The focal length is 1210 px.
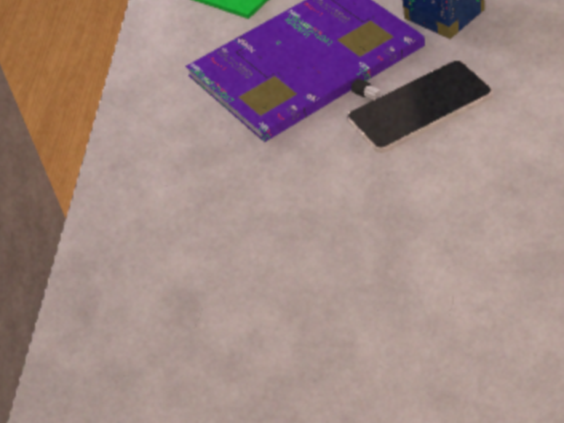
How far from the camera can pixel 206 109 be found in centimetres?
141.6

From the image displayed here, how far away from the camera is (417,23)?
1.458 m

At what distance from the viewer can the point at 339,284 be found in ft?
3.954

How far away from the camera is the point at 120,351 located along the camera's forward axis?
3.920 feet

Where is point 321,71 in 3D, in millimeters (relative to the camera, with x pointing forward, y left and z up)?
(1407, -46, 163)

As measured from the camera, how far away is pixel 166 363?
1.176 meters

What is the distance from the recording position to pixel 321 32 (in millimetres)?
1455

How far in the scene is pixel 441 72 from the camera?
1.383 metres

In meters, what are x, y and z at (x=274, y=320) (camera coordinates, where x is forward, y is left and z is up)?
(1.189, 0.007, -0.105)

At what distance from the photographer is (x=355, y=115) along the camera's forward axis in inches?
53.40

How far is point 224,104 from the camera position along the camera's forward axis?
1.413m
